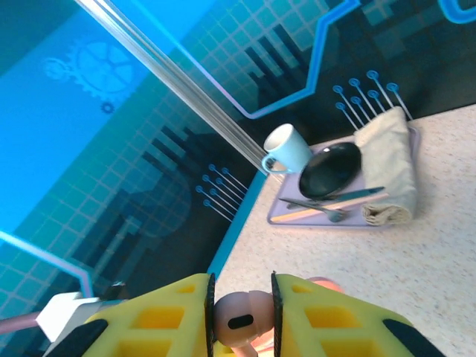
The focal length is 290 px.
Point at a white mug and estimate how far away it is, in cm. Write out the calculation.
Pixel: (285, 148)
Opposite edges: (268, 135), (298, 172)
Size in pixels = √((298 − 268)² + (172 − 135)²) = 48 px
Physical size ≈ 11.6 cm
Depth = focal length × physical size / size in pixels = 290 × 11.6 / 48 = 70.1 cm
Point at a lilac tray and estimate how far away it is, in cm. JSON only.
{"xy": [283, 210], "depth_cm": 66.7}
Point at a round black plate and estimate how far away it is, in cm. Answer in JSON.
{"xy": [329, 169], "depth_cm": 62.0}
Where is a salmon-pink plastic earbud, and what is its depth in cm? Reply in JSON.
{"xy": [242, 319], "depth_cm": 8.3}
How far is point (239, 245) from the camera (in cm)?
71.8
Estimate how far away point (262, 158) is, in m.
0.895
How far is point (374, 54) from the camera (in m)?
0.499
